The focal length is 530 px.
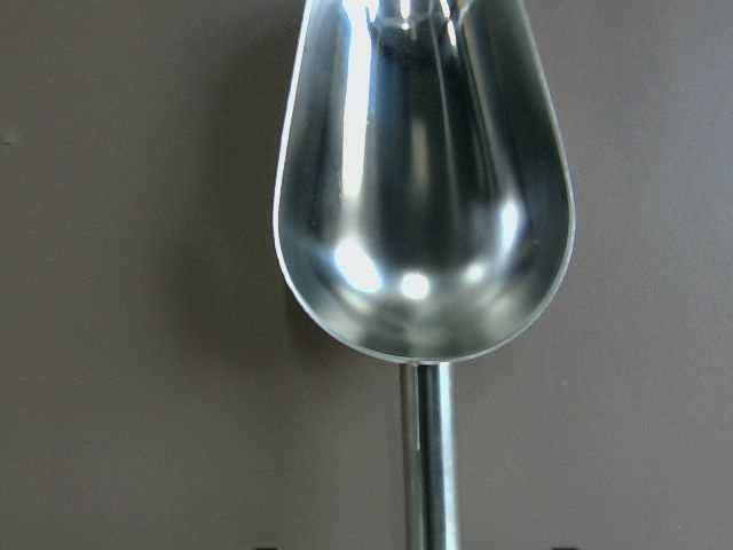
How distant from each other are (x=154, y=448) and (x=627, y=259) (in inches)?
8.17

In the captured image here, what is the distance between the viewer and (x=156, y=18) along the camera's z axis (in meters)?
0.207

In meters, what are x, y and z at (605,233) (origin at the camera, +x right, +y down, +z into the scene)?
(0.095, -0.016, 0.212)

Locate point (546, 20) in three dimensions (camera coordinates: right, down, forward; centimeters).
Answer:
(7.0, -9.9, 20.6)

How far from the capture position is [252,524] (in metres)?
0.221

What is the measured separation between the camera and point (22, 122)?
0.688 ft

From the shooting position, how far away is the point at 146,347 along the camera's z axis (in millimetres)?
216

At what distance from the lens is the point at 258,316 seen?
215 millimetres

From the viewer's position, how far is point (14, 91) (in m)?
0.209

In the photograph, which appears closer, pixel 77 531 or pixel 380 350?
pixel 380 350

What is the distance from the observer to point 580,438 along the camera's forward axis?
0.713ft

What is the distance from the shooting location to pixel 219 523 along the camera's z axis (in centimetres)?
22.1

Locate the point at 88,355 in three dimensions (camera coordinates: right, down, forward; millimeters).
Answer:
(-114, 34, 216)

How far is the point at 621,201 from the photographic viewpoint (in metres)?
0.211

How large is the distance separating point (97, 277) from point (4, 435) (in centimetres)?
7.8

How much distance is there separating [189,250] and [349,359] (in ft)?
0.256

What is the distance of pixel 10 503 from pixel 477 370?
20.2cm

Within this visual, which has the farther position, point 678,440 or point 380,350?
point 678,440

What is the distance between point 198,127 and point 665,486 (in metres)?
0.240

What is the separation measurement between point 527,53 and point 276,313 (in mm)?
133
